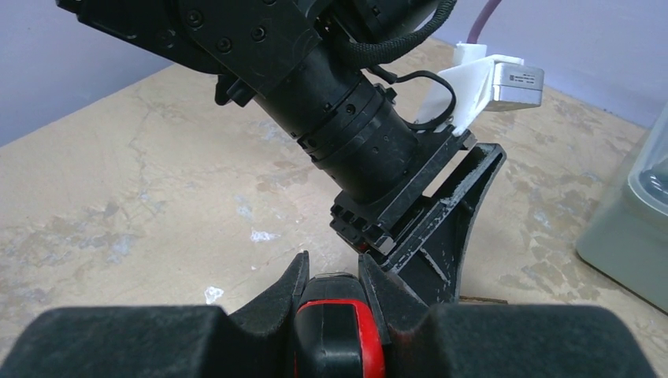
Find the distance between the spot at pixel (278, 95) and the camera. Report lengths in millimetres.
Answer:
165
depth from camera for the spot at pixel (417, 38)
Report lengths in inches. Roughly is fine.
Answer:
6
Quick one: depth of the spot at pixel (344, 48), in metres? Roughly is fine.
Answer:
0.16
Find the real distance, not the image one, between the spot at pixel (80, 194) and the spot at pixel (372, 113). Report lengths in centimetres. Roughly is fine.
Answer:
35
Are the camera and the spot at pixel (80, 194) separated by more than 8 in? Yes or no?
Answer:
Yes
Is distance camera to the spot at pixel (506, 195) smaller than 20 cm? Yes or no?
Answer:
No
